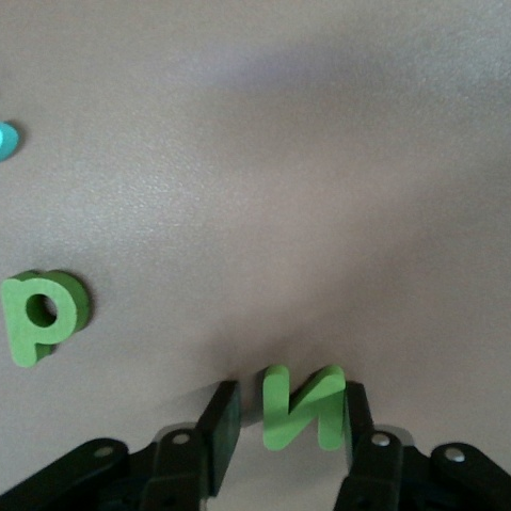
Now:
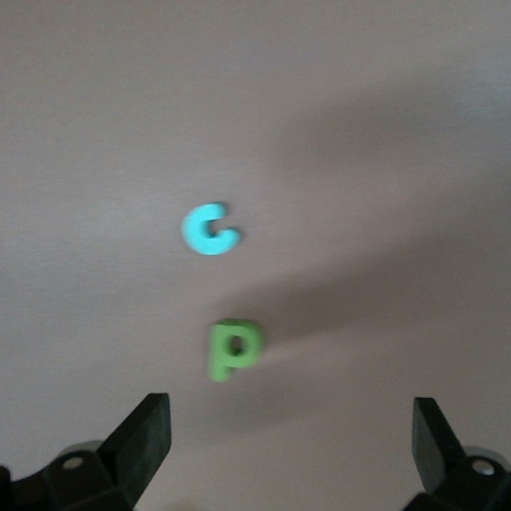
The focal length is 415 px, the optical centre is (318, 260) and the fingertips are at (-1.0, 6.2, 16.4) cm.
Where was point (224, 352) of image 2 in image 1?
[29, 321]
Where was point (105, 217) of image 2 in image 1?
out of view
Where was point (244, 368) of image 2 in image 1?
[60, 344]
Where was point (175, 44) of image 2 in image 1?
out of view
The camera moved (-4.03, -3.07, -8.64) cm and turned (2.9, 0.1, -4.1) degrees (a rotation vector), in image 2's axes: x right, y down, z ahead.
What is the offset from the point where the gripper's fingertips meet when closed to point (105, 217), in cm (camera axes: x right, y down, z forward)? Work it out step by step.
In image 1: out of view, so can't triangulate
Depth ≈ 21.9 cm
Right of the camera = (x − centre x) × depth / focal length = (105 − 318) × 21.9 / 415 = -11.2 cm
Down from the camera = (y − centre y) × depth / focal length = (217 − 260) × 21.9 / 415 = -2.3 cm
Offset = (right, down, depth) − fingertips = (-11.2, -2.3, 21.9) − (-1.0, 6.2, 16.4) = (-10.2, -8.5, 5.5) cm
Between the fingers? no
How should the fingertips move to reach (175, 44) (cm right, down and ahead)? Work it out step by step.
In image 1: out of view, so can't triangulate
Depth ≈ 20.3 cm
Right of the camera ≈ -7.1 cm
Down from the camera ≈ -10.7 cm
Offset = (right, down, depth) − fingertips = (-7.1, -10.7, 20.3) − (-1.0, 6.2, 16.4) = (-6.1, -16.9, 3.9) cm
Between the fingers? no
